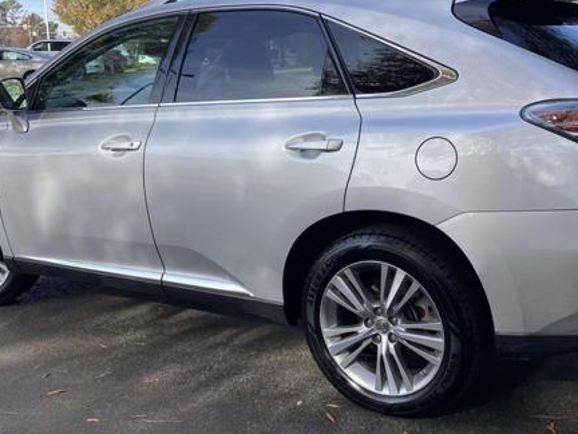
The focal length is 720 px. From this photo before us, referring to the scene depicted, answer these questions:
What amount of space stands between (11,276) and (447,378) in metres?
2.77

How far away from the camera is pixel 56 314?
4433 millimetres

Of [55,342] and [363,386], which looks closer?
[363,386]

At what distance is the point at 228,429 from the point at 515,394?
131 cm

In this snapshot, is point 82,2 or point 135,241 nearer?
point 135,241

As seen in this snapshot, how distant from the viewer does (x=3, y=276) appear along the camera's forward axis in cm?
444

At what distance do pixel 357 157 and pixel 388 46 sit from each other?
50 centimetres

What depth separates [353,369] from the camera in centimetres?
319

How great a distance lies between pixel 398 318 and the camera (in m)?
3.05

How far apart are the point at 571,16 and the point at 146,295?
2.48 m

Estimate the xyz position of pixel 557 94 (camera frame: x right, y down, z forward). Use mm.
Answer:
(992, -453, 2625)

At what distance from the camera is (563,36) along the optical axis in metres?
3.00

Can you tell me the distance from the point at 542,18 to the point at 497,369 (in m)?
1.68

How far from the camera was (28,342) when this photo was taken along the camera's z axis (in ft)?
13.2

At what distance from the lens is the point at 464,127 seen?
272cm

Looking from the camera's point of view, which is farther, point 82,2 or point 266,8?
point 82,2

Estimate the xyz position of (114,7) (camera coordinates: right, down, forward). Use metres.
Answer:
(-10.92, -13.11, 44.96)

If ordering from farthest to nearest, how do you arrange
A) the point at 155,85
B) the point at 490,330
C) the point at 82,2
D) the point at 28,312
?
the point at 82,2, the point at 28,312, the point at 155,85, the point at 490,330

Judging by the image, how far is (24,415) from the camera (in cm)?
324

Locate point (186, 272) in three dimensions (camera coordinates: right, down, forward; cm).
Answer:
(-50, 27, 354)

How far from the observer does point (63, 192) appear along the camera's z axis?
150 inches

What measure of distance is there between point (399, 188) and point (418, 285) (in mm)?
416

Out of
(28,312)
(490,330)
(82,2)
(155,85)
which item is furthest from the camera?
(82,2)
